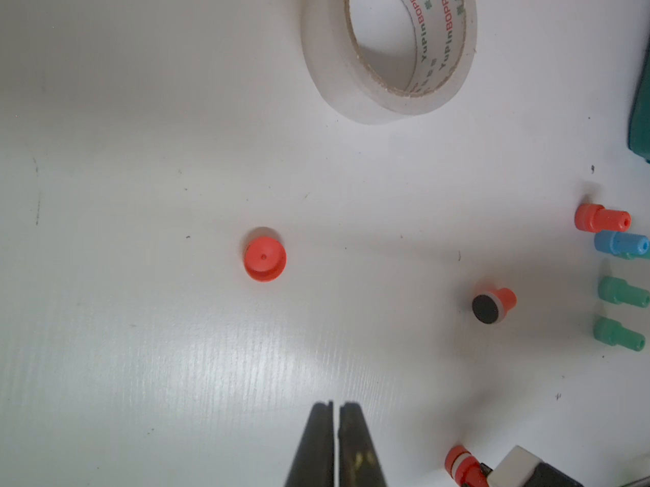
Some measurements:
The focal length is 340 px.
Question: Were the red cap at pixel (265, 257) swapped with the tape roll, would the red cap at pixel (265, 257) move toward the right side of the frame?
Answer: yes

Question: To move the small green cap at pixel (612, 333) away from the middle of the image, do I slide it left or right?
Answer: right

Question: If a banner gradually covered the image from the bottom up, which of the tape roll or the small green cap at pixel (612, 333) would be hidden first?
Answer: the small green cap

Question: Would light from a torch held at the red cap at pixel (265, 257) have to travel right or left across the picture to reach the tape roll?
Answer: right

